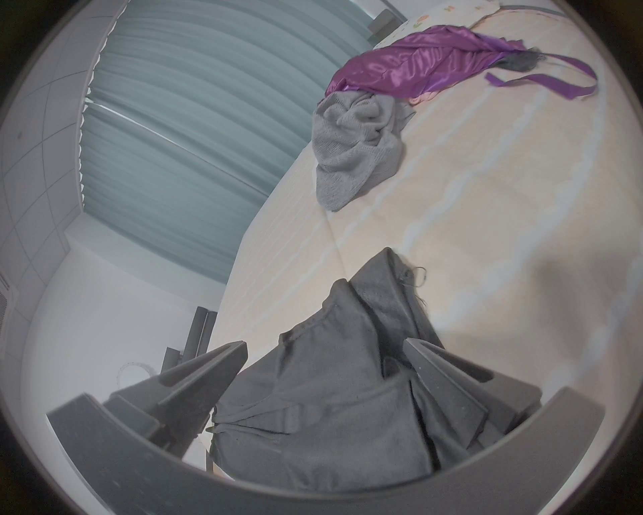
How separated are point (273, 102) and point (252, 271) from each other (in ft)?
4.114

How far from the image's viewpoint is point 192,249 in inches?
73.28

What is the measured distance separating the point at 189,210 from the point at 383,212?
1.999 metres

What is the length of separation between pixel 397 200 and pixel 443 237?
0.251ft

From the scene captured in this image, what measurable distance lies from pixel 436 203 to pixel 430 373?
13.9 centimetres

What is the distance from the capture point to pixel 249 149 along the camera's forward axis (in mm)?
1213

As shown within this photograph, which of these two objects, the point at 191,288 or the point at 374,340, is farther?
the point at 191,288

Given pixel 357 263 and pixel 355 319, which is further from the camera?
pixel 357 263

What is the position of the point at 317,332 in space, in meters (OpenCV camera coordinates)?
(-0.003, 0.081, 0.178)

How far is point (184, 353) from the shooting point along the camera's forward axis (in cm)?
155.8

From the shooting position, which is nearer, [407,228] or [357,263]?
[407,228]

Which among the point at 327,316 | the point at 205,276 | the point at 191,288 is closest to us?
the point at 327,316

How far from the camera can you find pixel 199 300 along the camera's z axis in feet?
6.592

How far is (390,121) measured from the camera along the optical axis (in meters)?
0.212

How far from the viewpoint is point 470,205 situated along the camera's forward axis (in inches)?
4.32

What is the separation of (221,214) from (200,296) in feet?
4.089

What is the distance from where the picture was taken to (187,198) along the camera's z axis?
141.1 cm

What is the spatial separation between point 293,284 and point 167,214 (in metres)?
2.077

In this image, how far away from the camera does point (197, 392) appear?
46 millimetres

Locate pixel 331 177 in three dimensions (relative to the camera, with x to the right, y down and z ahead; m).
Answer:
(0.017, -0.127, 0.261)

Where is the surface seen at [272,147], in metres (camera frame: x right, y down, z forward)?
(-0.390, -0.888, 1.228)

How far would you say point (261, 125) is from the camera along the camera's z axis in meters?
1.094

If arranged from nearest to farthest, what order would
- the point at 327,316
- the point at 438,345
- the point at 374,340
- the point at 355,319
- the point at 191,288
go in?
the point at 438,345
the point at 374,340
the point at 355,319
the point at 327,316
the point at 191,288
